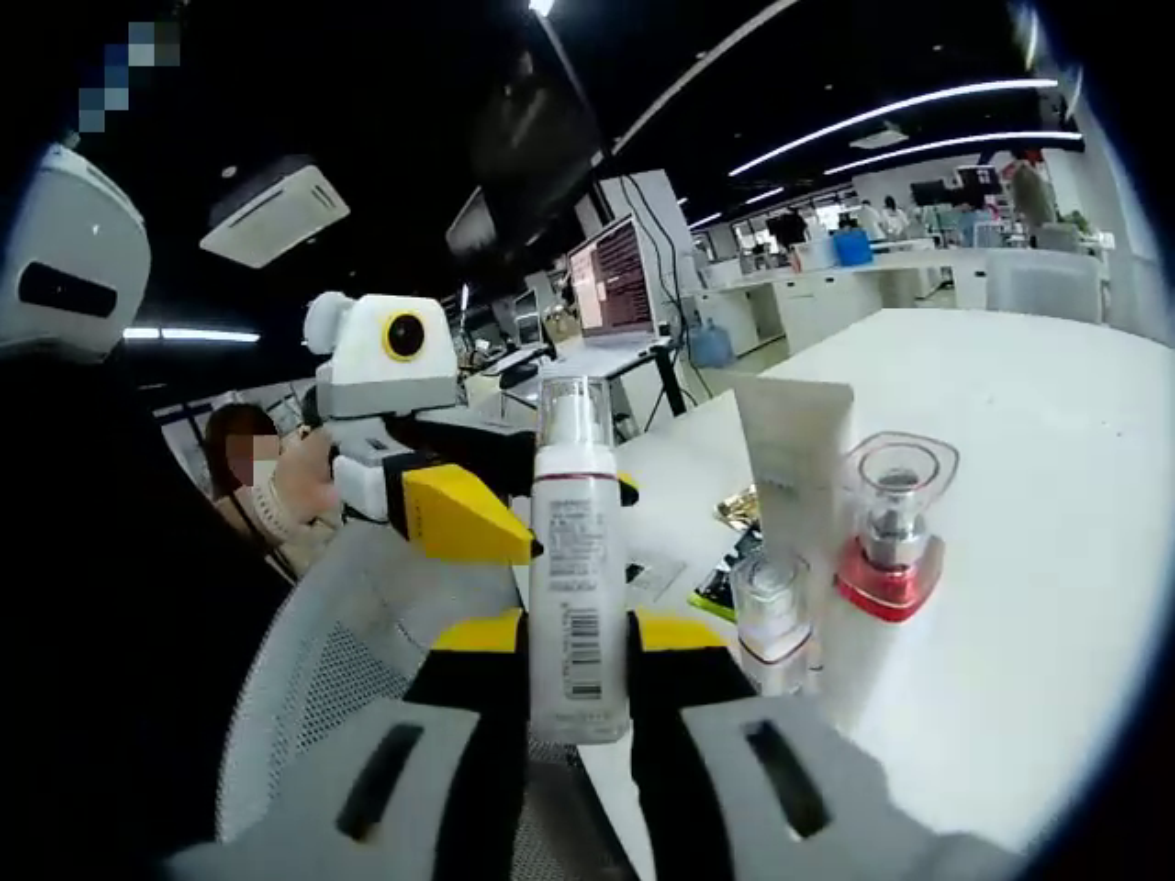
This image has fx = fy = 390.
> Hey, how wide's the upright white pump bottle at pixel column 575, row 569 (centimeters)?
2.7 centimeters
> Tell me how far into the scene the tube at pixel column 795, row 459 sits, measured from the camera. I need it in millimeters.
127 millimeters
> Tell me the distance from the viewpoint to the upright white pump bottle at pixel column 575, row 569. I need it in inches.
4.1 inches
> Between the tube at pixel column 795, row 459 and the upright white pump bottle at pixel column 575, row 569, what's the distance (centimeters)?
8.8 centimeters
